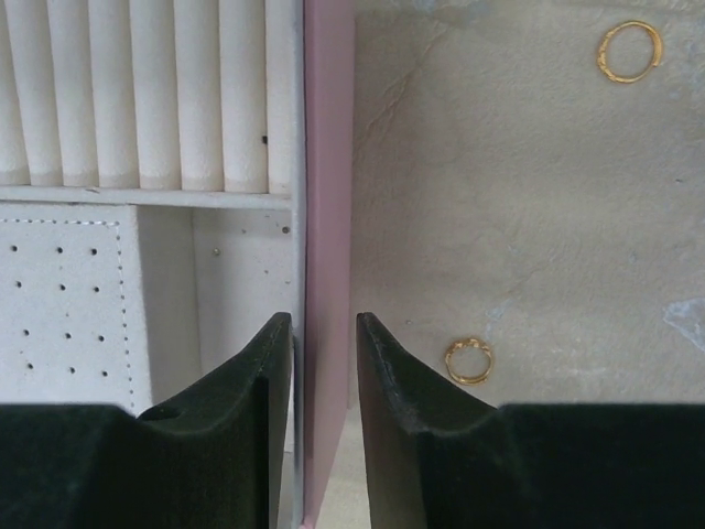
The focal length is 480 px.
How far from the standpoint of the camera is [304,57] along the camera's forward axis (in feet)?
0.386

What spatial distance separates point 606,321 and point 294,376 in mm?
139

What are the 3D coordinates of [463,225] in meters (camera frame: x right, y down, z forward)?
(0.045, -0.016, 0.199)

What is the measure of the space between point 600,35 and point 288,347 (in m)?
0.160

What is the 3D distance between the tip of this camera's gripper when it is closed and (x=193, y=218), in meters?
0.060

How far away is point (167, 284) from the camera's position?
0.154 metres

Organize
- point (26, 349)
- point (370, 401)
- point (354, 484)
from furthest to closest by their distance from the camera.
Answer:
point (354, 484)
point (26, 349)
point (370, 401)

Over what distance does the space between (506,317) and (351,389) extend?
2.97 inches

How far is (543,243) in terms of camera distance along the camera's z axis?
0.645 ft

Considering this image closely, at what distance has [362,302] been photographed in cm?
21.2

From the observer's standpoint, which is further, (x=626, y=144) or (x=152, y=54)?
(x=626, y=144)

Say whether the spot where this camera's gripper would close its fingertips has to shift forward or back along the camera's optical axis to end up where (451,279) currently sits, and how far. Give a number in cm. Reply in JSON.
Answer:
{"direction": "forward", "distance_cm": 5.5}

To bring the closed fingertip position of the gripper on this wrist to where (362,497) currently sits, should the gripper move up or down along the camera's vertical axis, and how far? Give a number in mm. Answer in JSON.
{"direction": "down", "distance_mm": 97}

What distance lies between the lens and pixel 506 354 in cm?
20.8

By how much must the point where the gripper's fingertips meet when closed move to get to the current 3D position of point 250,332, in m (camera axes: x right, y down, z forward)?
(-0.028, 0.007, 0.025)

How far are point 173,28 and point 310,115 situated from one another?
0.049m

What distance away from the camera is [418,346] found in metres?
0.212

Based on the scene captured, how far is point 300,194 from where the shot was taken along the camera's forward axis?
0.121 metres

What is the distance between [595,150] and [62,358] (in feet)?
0.673

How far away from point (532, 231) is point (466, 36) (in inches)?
3.14

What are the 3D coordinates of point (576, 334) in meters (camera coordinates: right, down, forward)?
(0.093, 0.029, 0.203)

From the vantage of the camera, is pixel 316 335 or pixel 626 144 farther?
pixel 626 144

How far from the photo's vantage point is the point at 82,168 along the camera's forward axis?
0.142 m

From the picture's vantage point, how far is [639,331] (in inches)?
7.85

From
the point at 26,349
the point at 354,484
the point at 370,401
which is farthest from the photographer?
the point at 354,484

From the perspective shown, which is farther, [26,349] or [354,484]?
[354,484]

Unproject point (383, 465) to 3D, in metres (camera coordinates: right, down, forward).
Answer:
(0.005, 0.034, 0.081)
